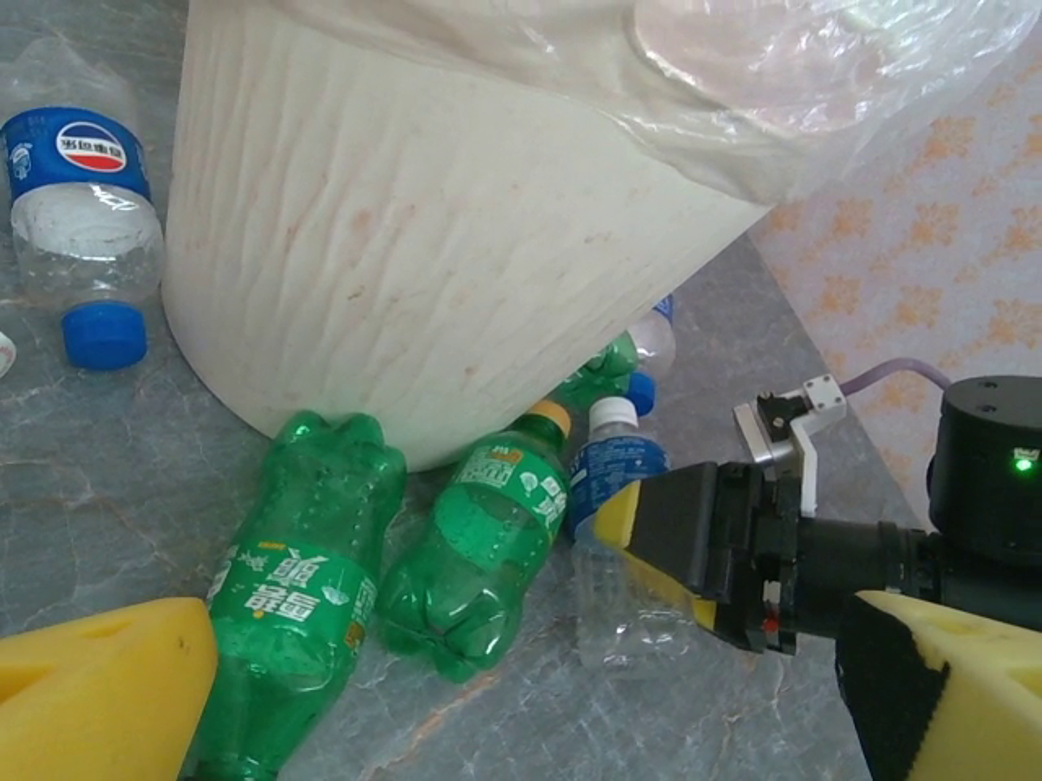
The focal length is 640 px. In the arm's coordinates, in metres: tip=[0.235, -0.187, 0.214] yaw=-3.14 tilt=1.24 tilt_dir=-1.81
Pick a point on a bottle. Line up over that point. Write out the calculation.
Bottle: at (609, 472)
Where the gripper would land: below the picture
Offset right in the picture ≈ 0.150 m
Offset up in the picture ≈ 0.160 m
Picture right, in the arm's axes = (cos(yaw), sin(yaw)) = (cos(-3.14), sin(-3.14)) = (-1.000, -0.002)
Picture up, in the arm's axes = (-sin(yaw), cos(yaw)) = (0.002, -1.000)
Move = offset right × picture right + offset up × picture up = 0.150 × (-1.000, -0.002) + 0.160 × (0.002, -1.000) = (-0.150, -0.160) m
Target = tip + move = (0.235, -0.187) + (-0.150, -0.160) = (0.085, -0.347) m
Length of the move = √((-0.150)² + (-0.160)²) = 0.219 m
Lined up before moving (within 0.02 m)? 0.219 ≥ 0.02, so no
